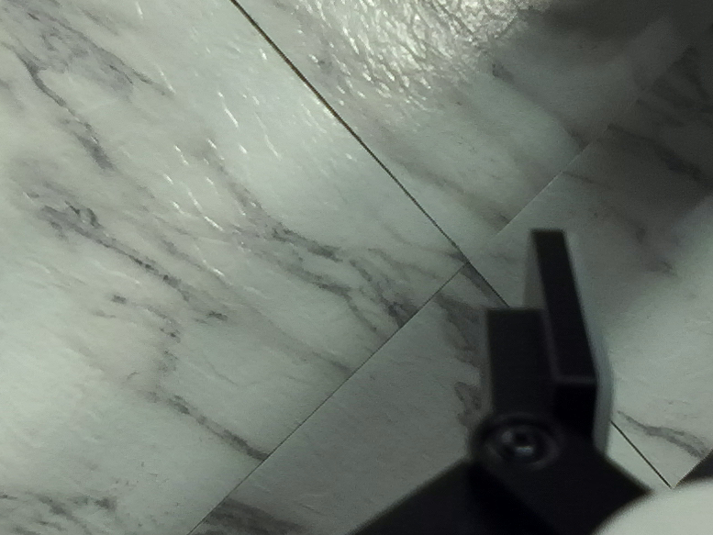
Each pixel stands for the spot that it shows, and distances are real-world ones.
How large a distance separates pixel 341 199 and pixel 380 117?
0.032 meters

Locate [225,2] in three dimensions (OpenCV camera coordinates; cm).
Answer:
(-4.1, -8.4, 31.0)

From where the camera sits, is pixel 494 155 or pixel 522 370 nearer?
pixel 522 370

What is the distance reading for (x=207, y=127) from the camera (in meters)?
0.320

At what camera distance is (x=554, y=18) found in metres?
0.341

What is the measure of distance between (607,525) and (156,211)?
261mm

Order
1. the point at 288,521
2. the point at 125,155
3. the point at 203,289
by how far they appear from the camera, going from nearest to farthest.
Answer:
1. the point at 125,155
2. the point at 203,289
3. the point at 288,521

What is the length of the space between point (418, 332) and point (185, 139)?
0.368ft

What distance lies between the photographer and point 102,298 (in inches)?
12.90

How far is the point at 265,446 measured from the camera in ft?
1.182

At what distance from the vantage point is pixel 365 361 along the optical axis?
361mm

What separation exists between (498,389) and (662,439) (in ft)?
1.045

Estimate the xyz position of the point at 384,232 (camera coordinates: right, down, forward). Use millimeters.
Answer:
(10, -13, 348)

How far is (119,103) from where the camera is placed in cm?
31.0

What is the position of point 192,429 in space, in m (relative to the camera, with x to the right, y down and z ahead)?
(-0.057, 0.057, 0.350)

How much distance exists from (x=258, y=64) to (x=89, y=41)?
5.2cm

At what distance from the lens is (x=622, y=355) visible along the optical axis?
39.2cm

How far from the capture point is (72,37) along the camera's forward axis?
0.301 metres

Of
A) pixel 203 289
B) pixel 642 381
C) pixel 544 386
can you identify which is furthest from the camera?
pixel 642 381

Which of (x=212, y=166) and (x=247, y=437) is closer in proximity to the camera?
(x=212, y=166)

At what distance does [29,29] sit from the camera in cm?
29.7

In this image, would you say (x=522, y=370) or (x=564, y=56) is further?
(x=564, y=56)

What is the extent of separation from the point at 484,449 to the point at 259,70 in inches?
9.26
